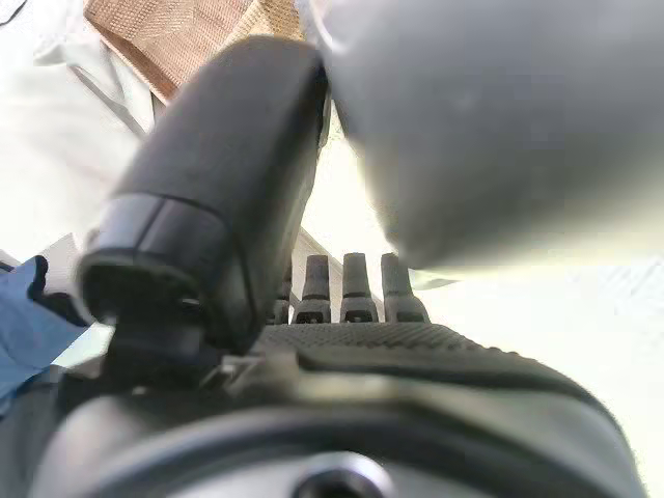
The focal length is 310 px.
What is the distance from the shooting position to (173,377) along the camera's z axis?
52 millimetres
